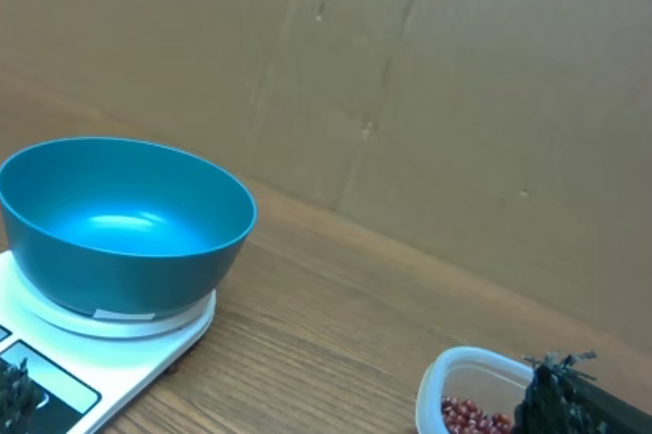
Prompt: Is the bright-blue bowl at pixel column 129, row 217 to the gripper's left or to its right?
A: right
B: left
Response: B

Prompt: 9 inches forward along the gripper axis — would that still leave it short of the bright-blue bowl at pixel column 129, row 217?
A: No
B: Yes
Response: B

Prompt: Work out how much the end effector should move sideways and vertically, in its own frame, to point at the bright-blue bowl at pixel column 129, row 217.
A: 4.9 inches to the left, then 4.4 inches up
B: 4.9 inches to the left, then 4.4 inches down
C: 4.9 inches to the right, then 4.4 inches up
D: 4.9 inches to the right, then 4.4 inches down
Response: B

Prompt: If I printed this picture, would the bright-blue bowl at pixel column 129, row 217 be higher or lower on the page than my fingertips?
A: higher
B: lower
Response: A

